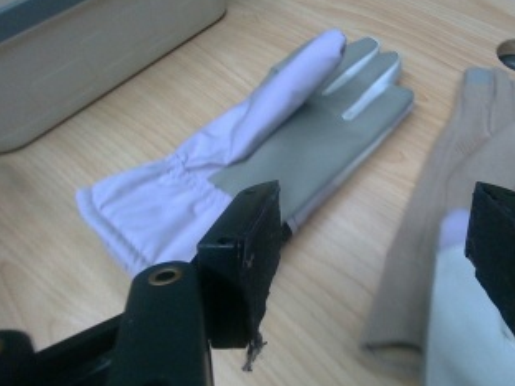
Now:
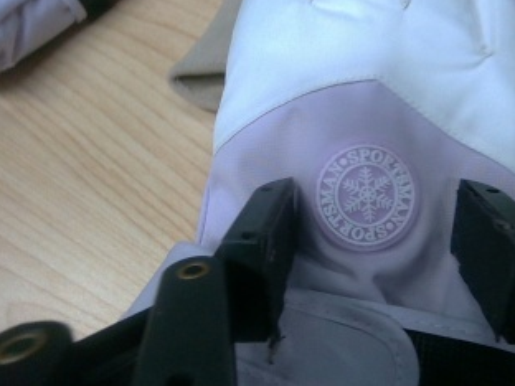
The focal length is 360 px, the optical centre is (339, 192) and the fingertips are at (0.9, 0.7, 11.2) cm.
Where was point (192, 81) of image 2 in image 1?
[379, 350]
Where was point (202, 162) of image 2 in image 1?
out of view
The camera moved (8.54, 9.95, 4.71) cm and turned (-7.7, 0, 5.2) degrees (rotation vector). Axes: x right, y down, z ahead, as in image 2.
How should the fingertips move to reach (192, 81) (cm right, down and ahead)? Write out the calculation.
Match in image 1: (379, 350)
Lens distortion: small
Corrected for the turn = (379, 350) rotated by (7.7, 0, -5.2) degrees = (388, 291)
Parallax in y = 291 - 81 = 210 px
Pixels from centre = 291 - 192 = 99 px
Depth = (focal length × move down - pixels from centre × move ahead) / parallax = (360 × 9.95 - 99 × 4.71) / 210 = (3582 - 466.29) / 210 = 3115.71 / 210 = 14.8 cm
Right of the camera = (x - centre x) × depth / focal length = (192 - 339) × 14.8 / 360 = -6.0 cm
Down from the camera = (y - centre y) × depth / focal length = (81 - 192) × 14.8 / 360 = -4.6 cm
From the fingertips = (right, down, depth) - fingertips = (-6.0, -4.6, 14.8) - (0.9, 0.7, 11.2) = (-6.9, -5.3, 3.6) cm
Between the fingers? no
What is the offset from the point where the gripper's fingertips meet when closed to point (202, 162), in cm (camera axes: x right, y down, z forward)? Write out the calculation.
Match in image 1: out of view, so can't triangulate
Depth by eye ≈ 14.3 cm
Right of the camera = (x - centre x) × depth / focal length = (202 - 339) × 14.3 / 360 = -5.4 cm
Down from the camera = (y - centre y) × depth / focal length = (162 - 192) × 14.3 / 360 = -1.2 cm
From the fingertips = (right, down, depth) - fingertips = (-5.4, -1.2, 14.3) - (0.9, 0.7, 11.2) = (-6.3, -1.9, 3.1) cm
Between the fingers? no
